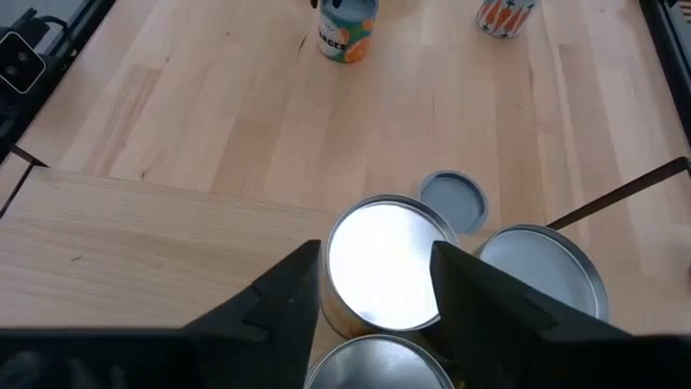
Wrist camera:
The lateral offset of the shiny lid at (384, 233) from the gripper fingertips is 0.4 inches to the right.
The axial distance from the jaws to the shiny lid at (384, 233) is 2.5 inches.
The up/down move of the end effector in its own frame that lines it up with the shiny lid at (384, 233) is 1.0 inches down.
